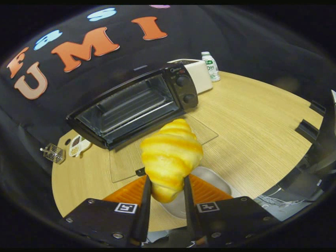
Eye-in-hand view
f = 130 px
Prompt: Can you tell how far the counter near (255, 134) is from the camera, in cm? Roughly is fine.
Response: approximately 27cm

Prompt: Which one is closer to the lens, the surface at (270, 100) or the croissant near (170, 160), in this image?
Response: the croissant near (170, 160)

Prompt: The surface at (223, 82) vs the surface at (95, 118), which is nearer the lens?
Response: the surface at (95, 118)

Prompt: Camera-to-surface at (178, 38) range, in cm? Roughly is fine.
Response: approximately 73cm

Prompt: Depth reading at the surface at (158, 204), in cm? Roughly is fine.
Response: approximately 22cm

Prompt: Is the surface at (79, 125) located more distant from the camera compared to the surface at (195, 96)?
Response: no

